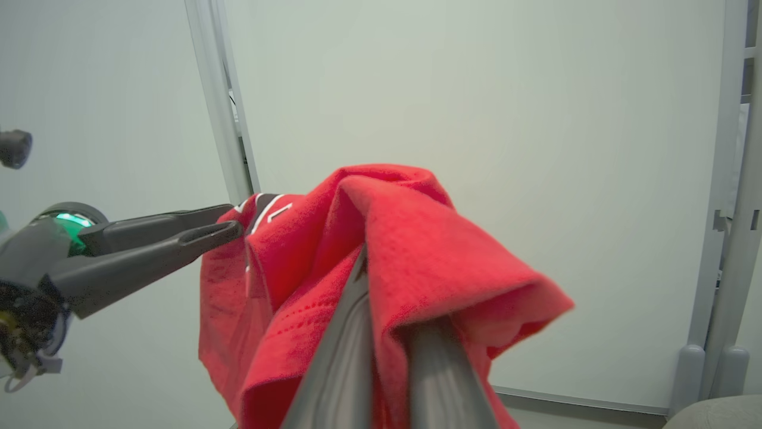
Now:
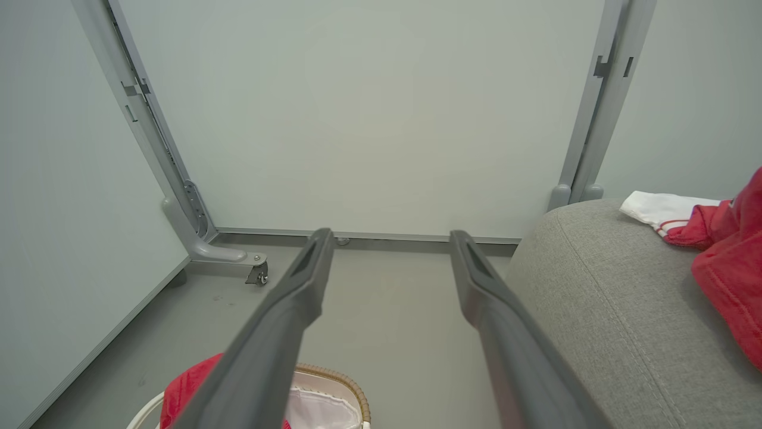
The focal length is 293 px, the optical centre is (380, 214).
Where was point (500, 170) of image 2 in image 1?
[611, 323]
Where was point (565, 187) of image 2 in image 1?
[697, 348]
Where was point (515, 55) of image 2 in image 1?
[616, 208]
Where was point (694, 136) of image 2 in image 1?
out of view
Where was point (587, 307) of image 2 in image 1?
out of view
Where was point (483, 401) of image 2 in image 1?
out of view
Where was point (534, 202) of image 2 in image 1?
[659, 363]
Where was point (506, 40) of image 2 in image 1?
[604, 195]
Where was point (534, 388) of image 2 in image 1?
on the gripper
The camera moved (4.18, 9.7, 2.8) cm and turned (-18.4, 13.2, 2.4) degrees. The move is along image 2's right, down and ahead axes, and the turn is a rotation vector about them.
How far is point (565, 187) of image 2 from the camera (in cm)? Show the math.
In image 1: (697, 348)
Lens distortion: too large to triangulate
Depth ≈ 65.3 cm
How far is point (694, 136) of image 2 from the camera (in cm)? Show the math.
In image 1: out of view, so can't triangulate
Depth ≈ 55.9 cm
